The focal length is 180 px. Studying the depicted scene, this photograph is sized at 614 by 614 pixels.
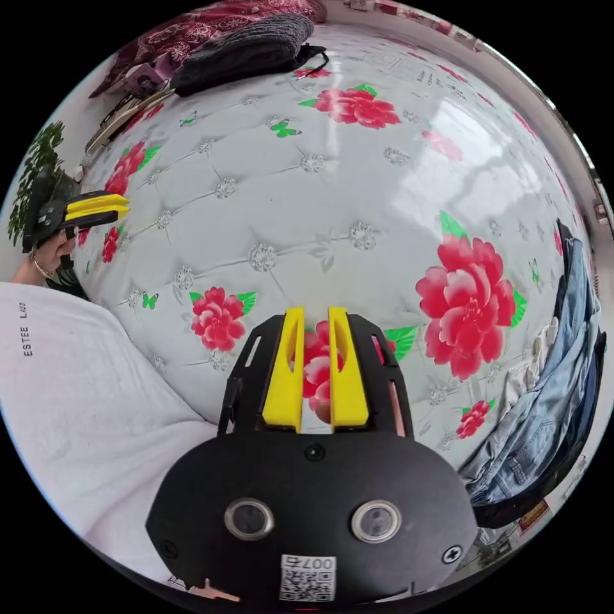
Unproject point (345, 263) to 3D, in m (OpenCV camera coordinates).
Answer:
(0.043, -0.058, 0.203)

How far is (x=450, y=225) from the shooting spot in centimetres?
18.7

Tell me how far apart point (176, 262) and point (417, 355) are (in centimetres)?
35.8

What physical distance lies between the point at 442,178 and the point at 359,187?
148 millimetres

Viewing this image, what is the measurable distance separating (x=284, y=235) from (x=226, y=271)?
0.087m

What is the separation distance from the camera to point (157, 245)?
21.6 cm

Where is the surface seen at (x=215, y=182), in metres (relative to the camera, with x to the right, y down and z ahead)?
(-0.139, -0.194, 0.205)

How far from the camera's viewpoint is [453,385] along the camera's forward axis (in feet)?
0.659

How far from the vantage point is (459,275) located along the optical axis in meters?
0.191

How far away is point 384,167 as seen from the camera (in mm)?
189

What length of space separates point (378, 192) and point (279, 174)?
13.6 centimetres

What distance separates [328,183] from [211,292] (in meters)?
0.209

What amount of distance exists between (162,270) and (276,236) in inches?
7.47

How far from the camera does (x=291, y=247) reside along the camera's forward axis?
206 millimetres

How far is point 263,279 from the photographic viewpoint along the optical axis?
211 millimetres

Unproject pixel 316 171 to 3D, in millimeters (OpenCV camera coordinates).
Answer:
(10, -188, 197)

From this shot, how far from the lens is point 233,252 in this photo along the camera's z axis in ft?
0.692

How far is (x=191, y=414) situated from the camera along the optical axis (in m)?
0.228
